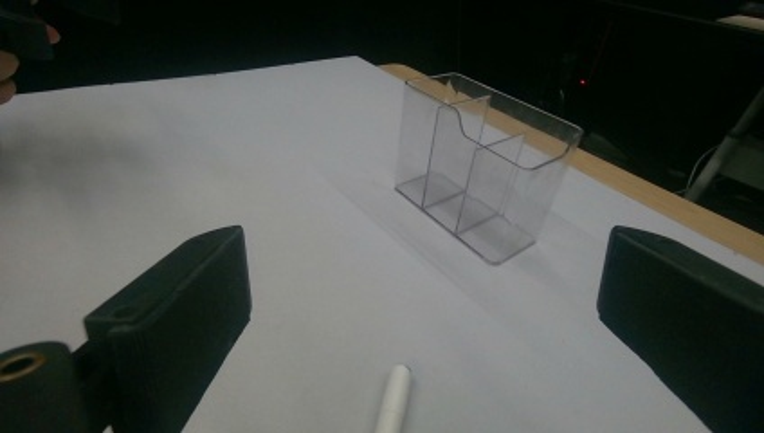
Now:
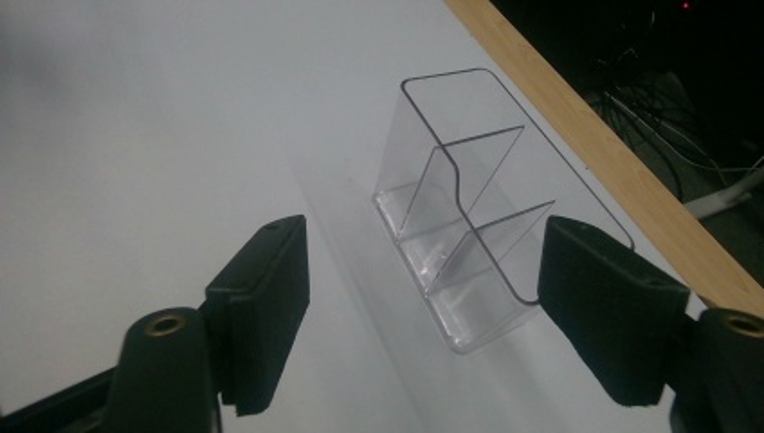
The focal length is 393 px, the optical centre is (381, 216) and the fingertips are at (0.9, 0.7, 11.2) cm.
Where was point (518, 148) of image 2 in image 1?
[492, 106]
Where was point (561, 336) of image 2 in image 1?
[568, 247]
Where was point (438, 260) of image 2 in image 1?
[456, 214]
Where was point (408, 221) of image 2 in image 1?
[426, 197]
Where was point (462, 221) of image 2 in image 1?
[470, 144]
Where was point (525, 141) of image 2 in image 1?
[494, 102]
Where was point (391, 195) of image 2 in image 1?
[409, 185]
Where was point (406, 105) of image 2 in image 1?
[411, 94]
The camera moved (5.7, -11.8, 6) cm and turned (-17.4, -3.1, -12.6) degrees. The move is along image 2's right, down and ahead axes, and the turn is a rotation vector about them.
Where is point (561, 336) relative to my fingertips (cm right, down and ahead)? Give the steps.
In image 1: (568, 247)
Lens distortion: small
With the camera's turn undone = (568, 247) rotated by (17.4, 3.1, 12.6) degrees = (598, 171)
Parallax in y = 171 - 336 = -165 px
Pixels from centre = 171 - 216 = -45 px
Depth = (focal length * move down - pixels from centre * move ahead) / parallax = (393 * (-11.8) - (-45) * 6) / (-165) = (-4637.4 - (-270)) / (-165) = -4367.4 / (-165) = 26.5 cm
Right of the camera = (x - centre x) * depth / focal length = (561 - 381) * 26.5 / 393 = 12.1 cm
Down from the camera = (y - centre y) * depth / focal length = (336 - 216) * 26.5 / 393 = 8.1 cm
From the fingertips = (right, down, depth) - fingertips = (12.1, 8.1, 26.5) - (0.9, 0.7, 11.2) = (11.2, 7.4, 15.3) cm
Between the fingers? no
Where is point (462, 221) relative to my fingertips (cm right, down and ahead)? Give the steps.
In image 1: (470, 144)
Lens distortion: small
With the camera's turn undone = (470, 144) rotated by (17.4, 3.1, 12.6) degrees = (533, 35)
Parallax in y = 35 - 221 = -186 px
Pixels from centre = 35 - 216 = -181 px
Depth = (focal length * move down - pixels from centre * move ahead) / parallax = (393 * (-11.8) - (-181) * 6) / (-186) = (-4637.4 - (-1086)) / (-186) = -3551.4 / (-186) = 19.1 cm
Right of the camera = (x - centre x) * depth / focal length = (462 - 381) * 19.1 / 393 = 3.9 cm
Down from the camera = (y - centre y) * depth / focal length = (221 - 216) * 19.1 / 393 = 0.2 cm
From the fingertips = (right, down, depth) - fingertips = (3.9, 0.2, 19.1) - (0.9, 0.7, 11.2) = (3.0, -0.5, 7.9) cm
Between the fingers? no
